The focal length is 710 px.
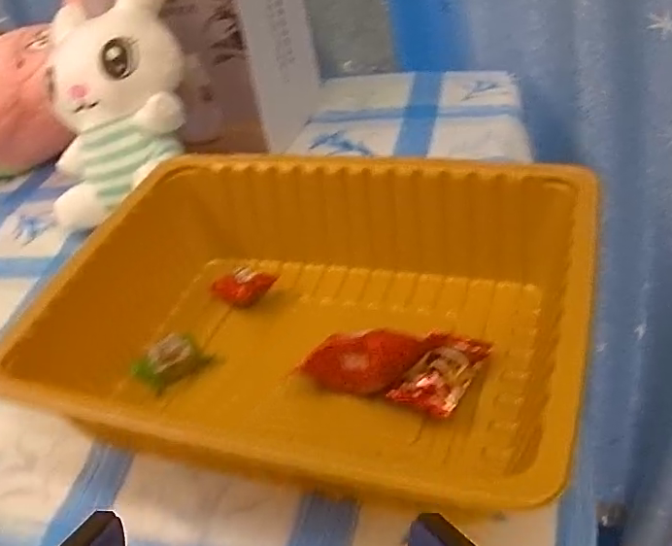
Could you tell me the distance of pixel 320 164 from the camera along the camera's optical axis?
42.9cm

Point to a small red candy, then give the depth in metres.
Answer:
(241, 285), 0.428 metres

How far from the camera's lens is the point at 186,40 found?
1.761 ft

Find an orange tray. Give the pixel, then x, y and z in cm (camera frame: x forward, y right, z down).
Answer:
(570, 285), at (31.2, 10.4, 0.4)

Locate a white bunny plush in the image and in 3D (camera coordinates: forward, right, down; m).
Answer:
(113, 90), at (0.488, -0.154, -0.131)

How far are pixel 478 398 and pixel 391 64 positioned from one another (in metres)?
0.48

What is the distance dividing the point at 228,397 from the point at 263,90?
0.28m

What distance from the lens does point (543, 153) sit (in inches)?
28.34

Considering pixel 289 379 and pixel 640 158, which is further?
pixel 640 158

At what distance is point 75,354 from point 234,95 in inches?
10.48

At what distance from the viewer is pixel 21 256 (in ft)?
1.76

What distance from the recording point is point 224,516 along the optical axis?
324mm

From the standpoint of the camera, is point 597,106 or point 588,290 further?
point 597,106

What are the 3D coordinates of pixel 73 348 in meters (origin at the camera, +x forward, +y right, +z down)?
(0.374, -0.141, 0.039)

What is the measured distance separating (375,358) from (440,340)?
39 mm

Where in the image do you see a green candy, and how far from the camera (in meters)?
(170,356), 0.389 meters

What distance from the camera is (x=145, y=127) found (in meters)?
0.50

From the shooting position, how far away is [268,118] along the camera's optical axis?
0.58m

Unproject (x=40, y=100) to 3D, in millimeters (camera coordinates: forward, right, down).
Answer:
(616, -265, -163)

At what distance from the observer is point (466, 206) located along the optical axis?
1.332ft

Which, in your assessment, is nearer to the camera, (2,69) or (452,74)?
(2,69)
